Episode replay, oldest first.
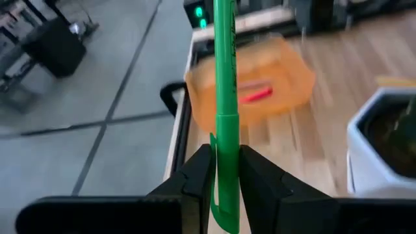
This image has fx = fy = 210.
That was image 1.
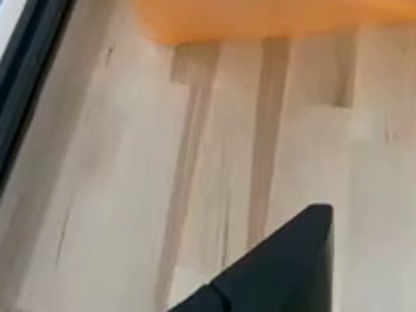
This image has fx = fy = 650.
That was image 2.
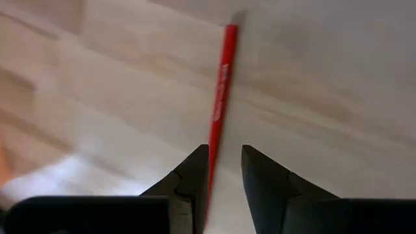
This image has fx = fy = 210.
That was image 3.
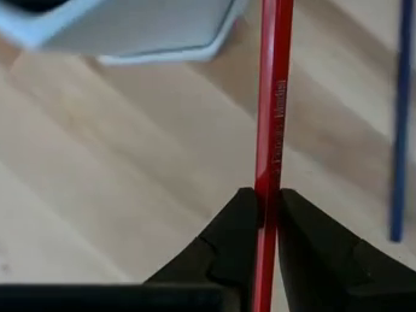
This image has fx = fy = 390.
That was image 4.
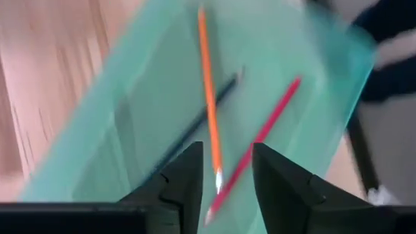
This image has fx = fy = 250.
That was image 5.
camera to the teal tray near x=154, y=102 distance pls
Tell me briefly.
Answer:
Estimated at 0.25 metres.
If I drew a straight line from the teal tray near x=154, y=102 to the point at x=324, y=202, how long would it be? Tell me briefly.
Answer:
I'd say 0.21 metres.
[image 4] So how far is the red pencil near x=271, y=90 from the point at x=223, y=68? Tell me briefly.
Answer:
Around 0.16 metres.
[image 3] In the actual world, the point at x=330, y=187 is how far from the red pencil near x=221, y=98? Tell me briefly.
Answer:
Around 0.09 metres, point to point.
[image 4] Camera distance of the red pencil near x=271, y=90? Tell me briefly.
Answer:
The camera is 0.09 metres from the red pencil near x=271, y=90.
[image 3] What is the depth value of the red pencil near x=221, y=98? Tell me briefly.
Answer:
It's about 0.14 metres away.
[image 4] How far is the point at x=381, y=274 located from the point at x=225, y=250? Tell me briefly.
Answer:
roughly 0.03 metres
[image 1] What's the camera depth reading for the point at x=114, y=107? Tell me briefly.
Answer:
I'd say 2.10 metres.
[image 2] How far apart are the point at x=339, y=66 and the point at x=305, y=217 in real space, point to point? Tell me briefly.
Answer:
The distance is about 0.33 metres.
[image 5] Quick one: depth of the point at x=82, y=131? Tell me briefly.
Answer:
0.24 metres from the camera.
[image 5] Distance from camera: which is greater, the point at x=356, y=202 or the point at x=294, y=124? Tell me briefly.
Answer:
The point at x=294, y=124 is further away.
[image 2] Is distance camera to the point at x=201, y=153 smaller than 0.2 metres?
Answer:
Nope
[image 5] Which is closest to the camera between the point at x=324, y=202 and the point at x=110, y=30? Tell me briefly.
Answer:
The point at x=324, y=202 is in front.
